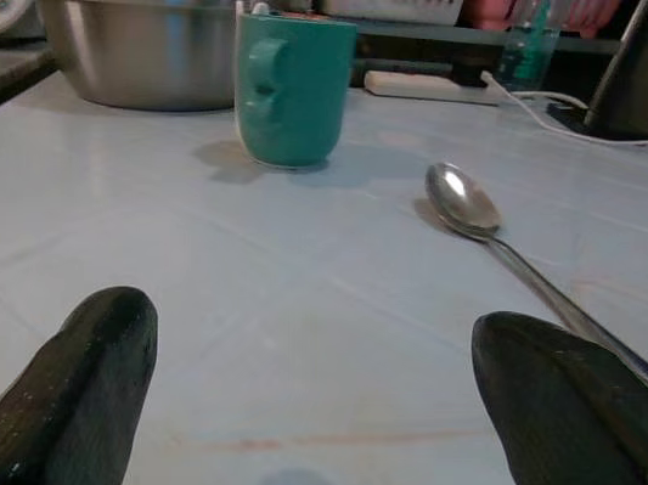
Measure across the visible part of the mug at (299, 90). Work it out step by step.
Actual span ≈ 7.4 cm
Edges: (235, 79), (344, 99)
Span in the image = √((344 - 235)² + (99 - 79)²) = 111 px
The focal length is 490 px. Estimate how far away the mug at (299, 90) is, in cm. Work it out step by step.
Distance = focal length · actual span / span in the image = 490 · 7.4 / 111 = 32.7 cm
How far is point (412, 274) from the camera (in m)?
0.236
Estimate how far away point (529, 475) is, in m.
0.080
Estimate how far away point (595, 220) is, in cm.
32.1
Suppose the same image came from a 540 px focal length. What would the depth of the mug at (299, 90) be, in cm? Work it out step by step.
Distance = focal length · actual span / span in the image = 540 · 7.4 / 111 = 36.0 cm
